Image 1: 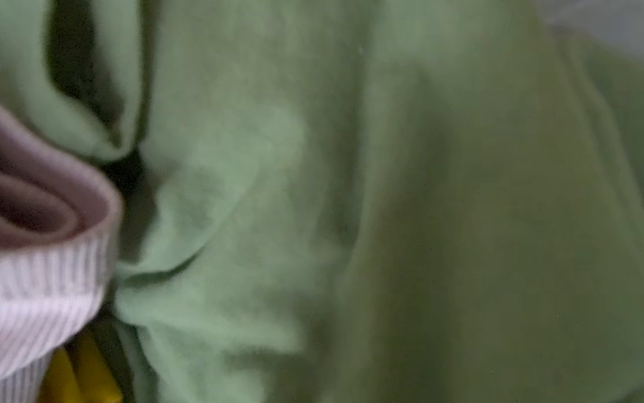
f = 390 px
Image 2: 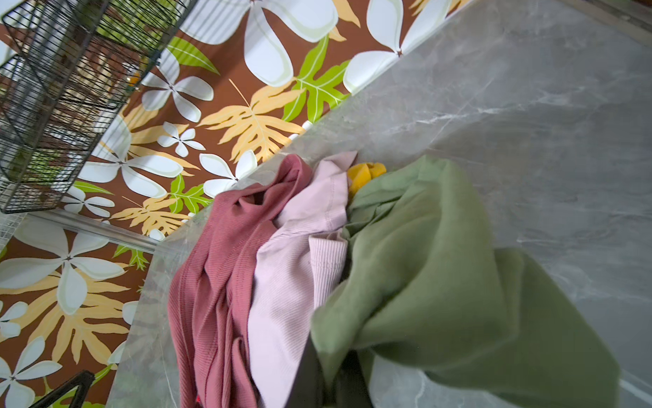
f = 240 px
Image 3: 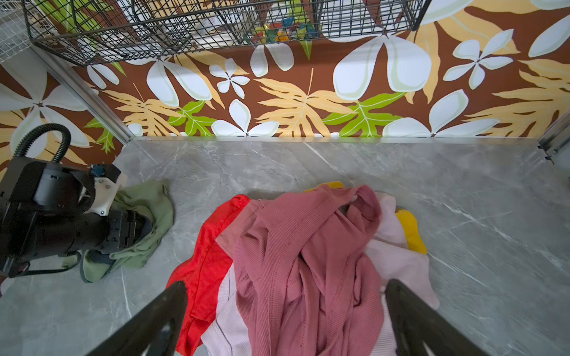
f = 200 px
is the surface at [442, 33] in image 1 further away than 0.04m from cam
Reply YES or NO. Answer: YES
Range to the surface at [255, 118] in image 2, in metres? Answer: 0.538m
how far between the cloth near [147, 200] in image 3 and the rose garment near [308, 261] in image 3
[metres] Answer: 0.440m
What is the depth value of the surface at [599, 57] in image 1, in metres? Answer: 0.072m
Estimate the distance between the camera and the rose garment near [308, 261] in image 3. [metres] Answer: 0.241m
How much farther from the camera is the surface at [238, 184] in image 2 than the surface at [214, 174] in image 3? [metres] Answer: 0.100m
